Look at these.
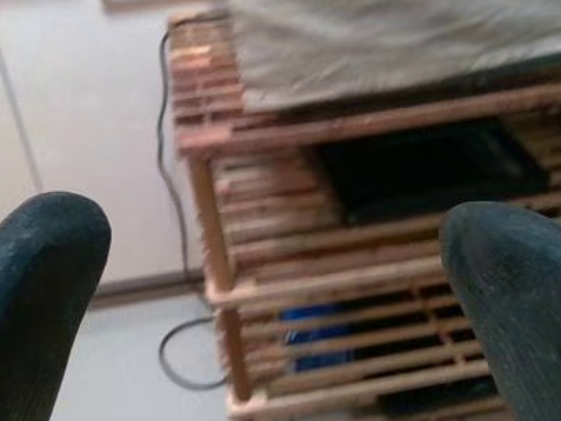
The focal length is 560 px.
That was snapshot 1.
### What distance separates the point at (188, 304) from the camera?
121.3 cm

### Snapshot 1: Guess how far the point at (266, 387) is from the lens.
76.1 cm

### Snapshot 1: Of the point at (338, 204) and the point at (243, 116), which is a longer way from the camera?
The point at (338, 204)

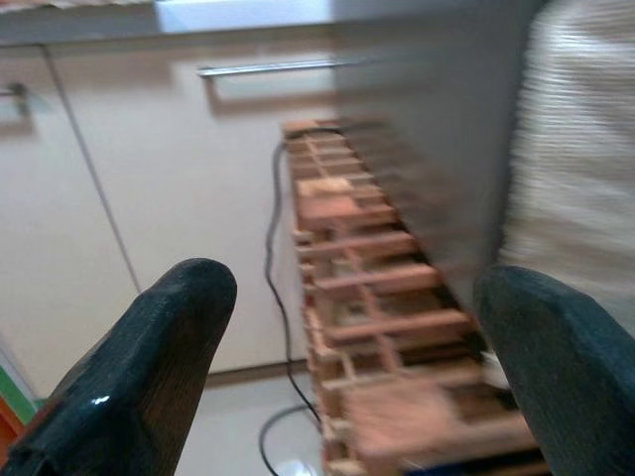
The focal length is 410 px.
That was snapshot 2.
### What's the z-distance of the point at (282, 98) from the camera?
58.5 cm

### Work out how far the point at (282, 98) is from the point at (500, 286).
54.9 cm

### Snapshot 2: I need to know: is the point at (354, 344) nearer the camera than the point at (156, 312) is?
No

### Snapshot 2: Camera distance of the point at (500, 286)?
9.1 cm

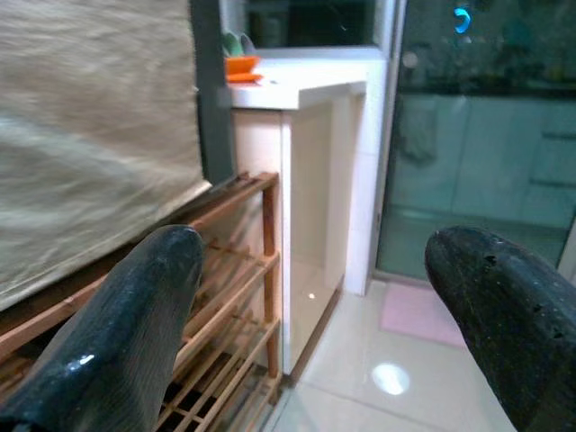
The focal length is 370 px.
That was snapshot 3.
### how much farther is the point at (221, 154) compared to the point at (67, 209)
25.0 cm

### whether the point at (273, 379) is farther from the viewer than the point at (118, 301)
Yes

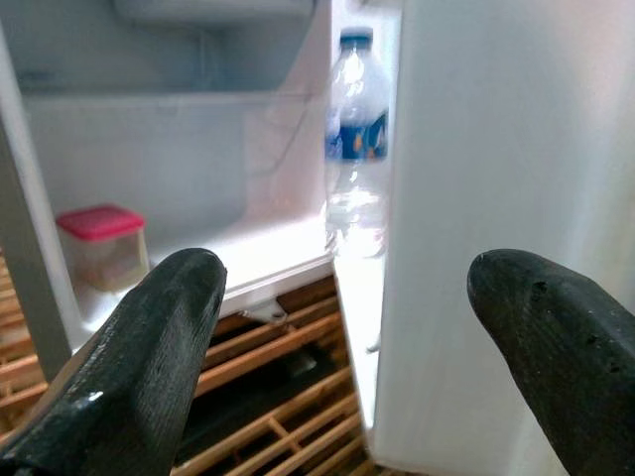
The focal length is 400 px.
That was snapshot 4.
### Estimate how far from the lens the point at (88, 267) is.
38.0 cm

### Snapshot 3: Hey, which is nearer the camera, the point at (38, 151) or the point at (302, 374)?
The point at (38, 151)

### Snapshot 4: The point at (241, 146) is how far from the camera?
56.6 cm

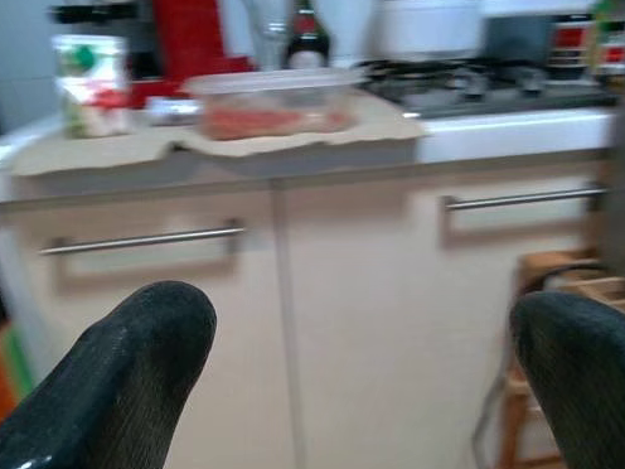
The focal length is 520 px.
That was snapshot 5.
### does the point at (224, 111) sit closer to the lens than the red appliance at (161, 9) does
Yes

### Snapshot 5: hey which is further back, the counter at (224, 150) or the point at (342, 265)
The point at (342, 265)

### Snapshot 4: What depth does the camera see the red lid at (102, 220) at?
39.0 cm

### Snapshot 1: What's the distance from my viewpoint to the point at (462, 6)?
48.4 cm

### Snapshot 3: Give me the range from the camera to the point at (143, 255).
7.6 cm

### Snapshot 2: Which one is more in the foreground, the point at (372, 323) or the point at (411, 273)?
The point at (372, 323)

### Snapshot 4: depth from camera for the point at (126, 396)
5.6 cm

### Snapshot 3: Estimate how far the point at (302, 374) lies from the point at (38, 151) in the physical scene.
91.4 cm

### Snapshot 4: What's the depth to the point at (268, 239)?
53.4 cm

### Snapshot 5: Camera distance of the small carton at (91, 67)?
57.2 cm

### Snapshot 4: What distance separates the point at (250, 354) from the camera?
39.4 cm

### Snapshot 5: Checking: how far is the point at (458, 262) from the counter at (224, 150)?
31.2 cm

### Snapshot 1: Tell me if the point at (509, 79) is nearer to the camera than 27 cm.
No

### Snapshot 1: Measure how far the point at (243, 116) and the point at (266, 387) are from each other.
39.4 cm

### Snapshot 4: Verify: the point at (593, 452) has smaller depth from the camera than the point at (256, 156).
Yes

